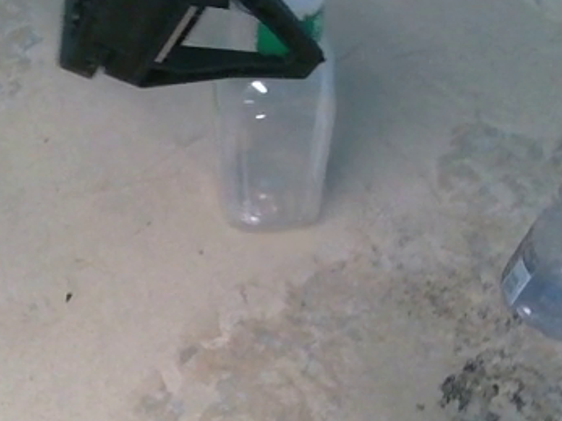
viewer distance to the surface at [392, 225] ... 37.4 cm
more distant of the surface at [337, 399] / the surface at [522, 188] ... The surface at [522, 188]
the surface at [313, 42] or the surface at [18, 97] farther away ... The surface at [18, 97]
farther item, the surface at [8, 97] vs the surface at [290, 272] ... The surface at [8, 97]
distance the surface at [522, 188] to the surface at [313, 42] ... 19.0 cm
